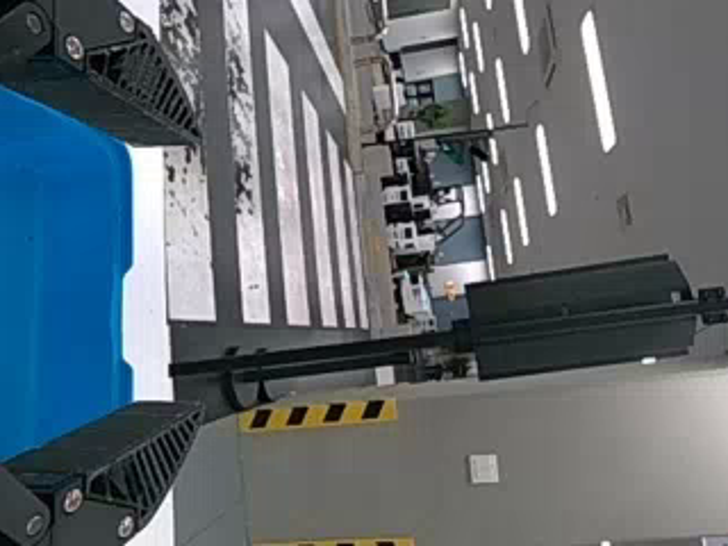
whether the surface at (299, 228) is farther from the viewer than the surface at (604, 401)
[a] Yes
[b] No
[a]
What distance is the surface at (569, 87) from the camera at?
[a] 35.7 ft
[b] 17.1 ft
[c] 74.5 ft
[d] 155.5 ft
[b]
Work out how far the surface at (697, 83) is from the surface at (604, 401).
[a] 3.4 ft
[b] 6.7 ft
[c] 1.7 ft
[b]
